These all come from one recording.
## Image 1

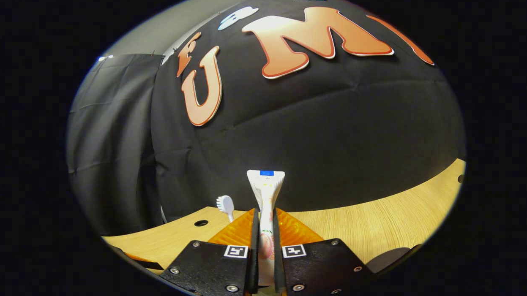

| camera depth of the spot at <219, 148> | 40cm |
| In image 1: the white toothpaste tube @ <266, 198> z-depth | 14cm |
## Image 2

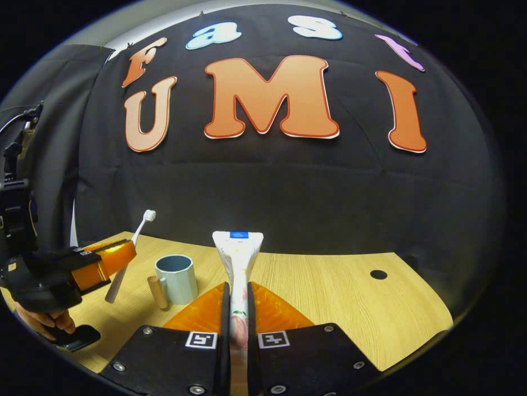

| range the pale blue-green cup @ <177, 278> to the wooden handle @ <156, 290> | 5cm |
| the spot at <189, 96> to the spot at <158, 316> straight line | 63cm |
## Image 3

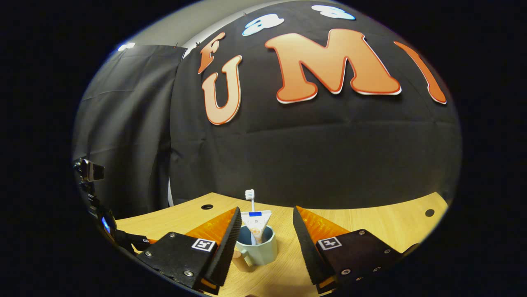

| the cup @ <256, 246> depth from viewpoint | 15cm |
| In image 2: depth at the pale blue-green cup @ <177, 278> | 25cm |
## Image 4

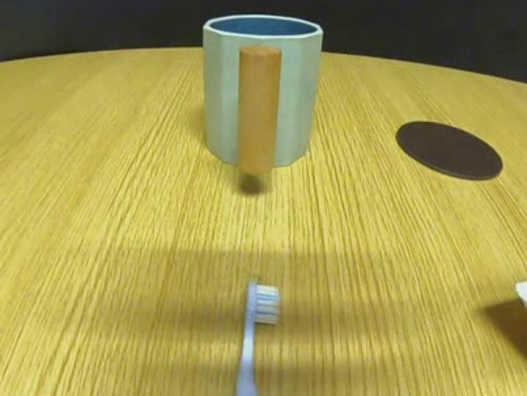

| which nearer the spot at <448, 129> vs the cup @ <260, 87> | the cup @ <260, 87> |
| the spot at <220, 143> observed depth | 27cm |
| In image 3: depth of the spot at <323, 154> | 32cm |
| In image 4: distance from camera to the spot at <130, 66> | 44cm |
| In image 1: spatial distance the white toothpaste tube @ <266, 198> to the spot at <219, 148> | 30cm |
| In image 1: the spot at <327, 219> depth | 24cm |
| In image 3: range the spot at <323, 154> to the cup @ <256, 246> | 28cm |
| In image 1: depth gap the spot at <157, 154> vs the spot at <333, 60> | 34cm |
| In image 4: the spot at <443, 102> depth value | 40cm |
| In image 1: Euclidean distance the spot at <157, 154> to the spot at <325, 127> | 71cm |
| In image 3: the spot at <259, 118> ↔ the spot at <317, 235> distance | 37cm |
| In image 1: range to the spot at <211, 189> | 47cm |
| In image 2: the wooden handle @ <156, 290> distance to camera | 22cm |
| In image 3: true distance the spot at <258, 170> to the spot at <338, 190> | 27cm |
